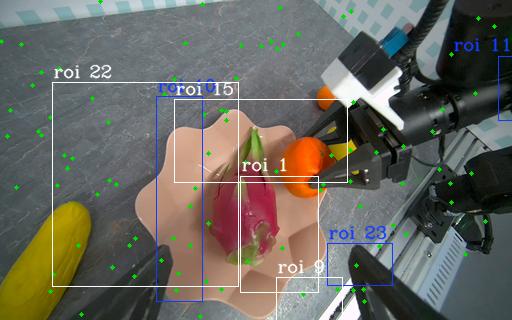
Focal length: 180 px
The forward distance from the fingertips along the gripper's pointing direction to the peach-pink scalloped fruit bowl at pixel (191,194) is 15.6 centimetres.
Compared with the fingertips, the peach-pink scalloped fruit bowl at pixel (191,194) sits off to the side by 10.0 centimetres to the left.
